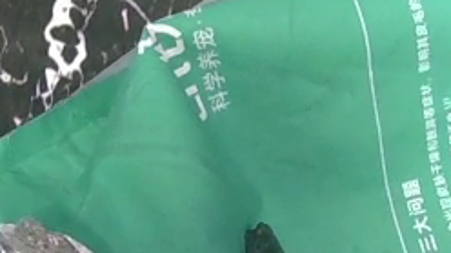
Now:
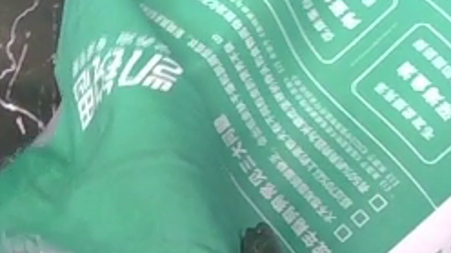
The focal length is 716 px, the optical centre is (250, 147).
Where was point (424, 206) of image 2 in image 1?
out of view
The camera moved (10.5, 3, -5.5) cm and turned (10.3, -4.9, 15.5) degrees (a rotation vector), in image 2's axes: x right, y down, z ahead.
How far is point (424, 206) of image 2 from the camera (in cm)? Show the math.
In image 1: out of view, so can't triangulate
Depth ≈ 17.2 cm
